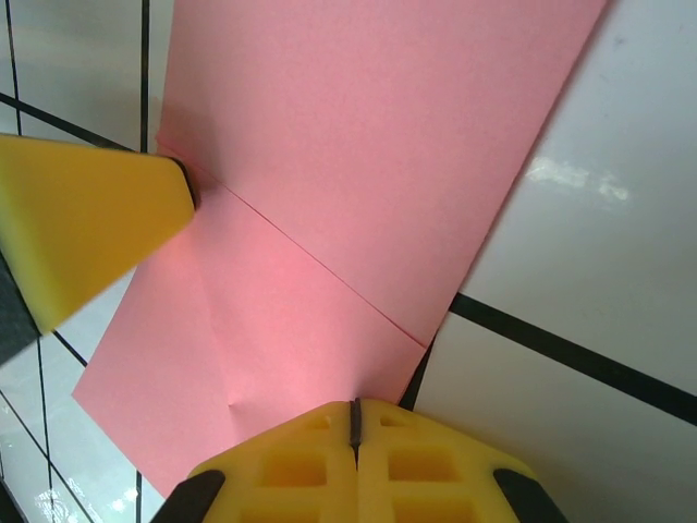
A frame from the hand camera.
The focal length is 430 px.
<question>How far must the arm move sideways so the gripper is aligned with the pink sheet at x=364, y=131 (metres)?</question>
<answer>right: 0.001</answer>
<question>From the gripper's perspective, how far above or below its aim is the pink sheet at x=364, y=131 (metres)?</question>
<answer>up: 0.059</answer>
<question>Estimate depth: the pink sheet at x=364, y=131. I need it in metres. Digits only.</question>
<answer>0.081</answer>
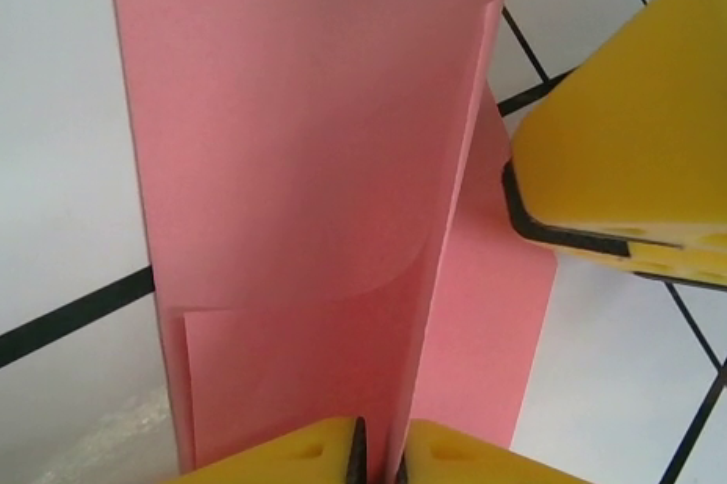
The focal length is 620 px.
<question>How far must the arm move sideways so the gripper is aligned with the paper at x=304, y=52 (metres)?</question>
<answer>left: 0.016</answer>
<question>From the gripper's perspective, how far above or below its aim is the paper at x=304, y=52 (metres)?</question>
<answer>up: 0.046</answer>
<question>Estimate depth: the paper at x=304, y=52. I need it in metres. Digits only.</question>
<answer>0.133</answer>
